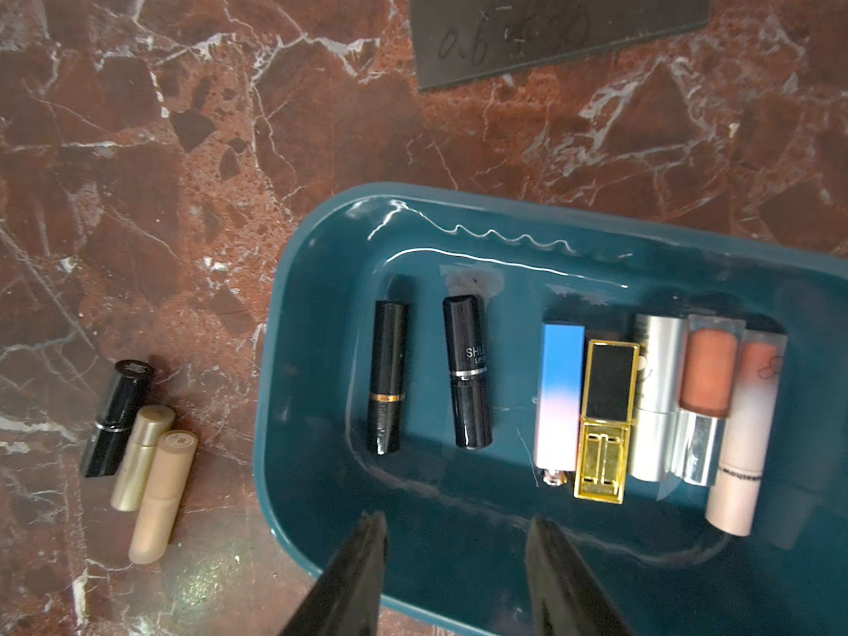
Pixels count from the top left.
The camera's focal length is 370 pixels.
* **depth to the teal storage box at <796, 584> (inches):** 6.2
* **the teal storage box left-right offset from the gripper axis (inches):** right 5.7
* **end effector to the black lipstick at <463, 324> axial (inches):** 4.2
* **vertical error from the tool axis to the teal storage box, wrist view (inches):** down 3.0
